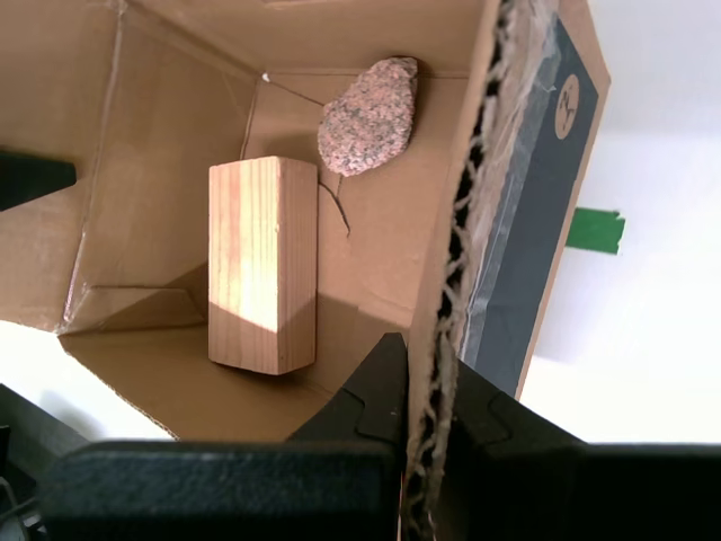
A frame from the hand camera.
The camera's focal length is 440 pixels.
the surface at [635, 416] depth from viewpoint - 21.5 centimetres.
the surface at [185, 468] distance from lens - 3.4 centimetres.
real distance the surface at [617, 174] to the surface at [694, 354] - 9.3 centimetres.
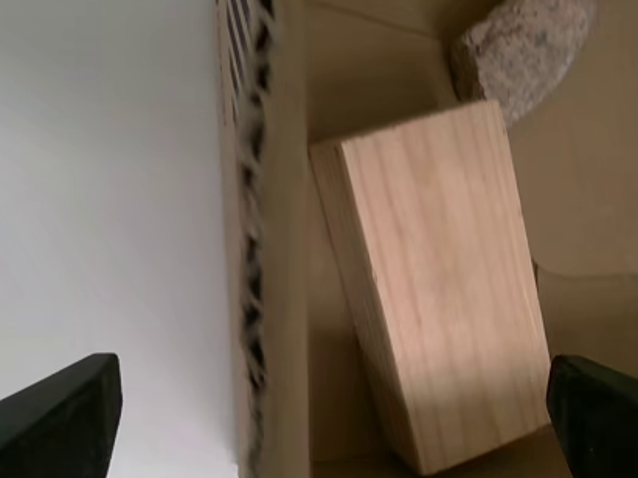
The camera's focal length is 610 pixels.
the surface at [17, 418] depth from viewpoint - 7.5 centimetres.
the surface at [365, 429] distance from lens - 24.6 centimetres.
real distance the surface at [391, 270] to the surface at [365, 429] - 7.7 centimetres.
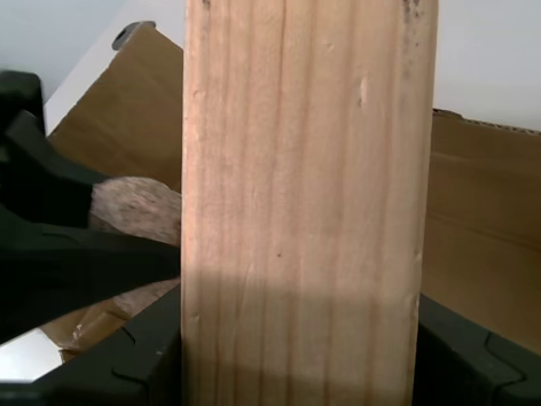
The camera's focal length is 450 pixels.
the surface at [453, 43] depth from viewpoint - 36.2 centimetres.
the surface at [515, 14] distance from lens - 34.7 centimetres.
real distance the surface at [359, 257] to the surface at [515, 14] - 36.1 centimetres.
